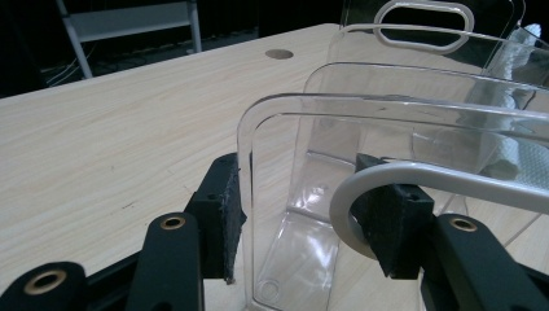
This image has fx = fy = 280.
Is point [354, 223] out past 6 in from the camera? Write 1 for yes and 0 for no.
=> 0
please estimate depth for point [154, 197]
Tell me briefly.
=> Roughly 9.1 in.
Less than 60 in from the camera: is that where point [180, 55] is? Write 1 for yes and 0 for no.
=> 0
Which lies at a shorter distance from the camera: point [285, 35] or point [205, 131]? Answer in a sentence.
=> It's point [205, 131].
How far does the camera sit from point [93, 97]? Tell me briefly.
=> 13.8 in.
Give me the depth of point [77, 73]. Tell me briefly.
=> Looks like 70.0 in.
